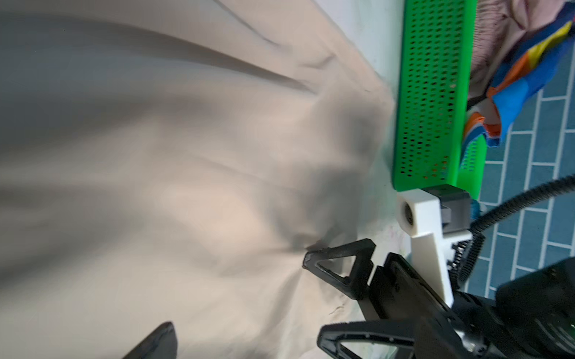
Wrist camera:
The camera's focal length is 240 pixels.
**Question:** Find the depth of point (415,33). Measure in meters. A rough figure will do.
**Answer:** 0.37 meters

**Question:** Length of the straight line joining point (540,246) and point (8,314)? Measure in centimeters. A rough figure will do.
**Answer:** 82 centimeters

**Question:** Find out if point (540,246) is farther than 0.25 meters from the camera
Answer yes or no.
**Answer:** Yes

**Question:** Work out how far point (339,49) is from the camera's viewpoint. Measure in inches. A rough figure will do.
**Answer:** 11 inches

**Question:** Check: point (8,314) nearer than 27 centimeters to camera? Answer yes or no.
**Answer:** Yes

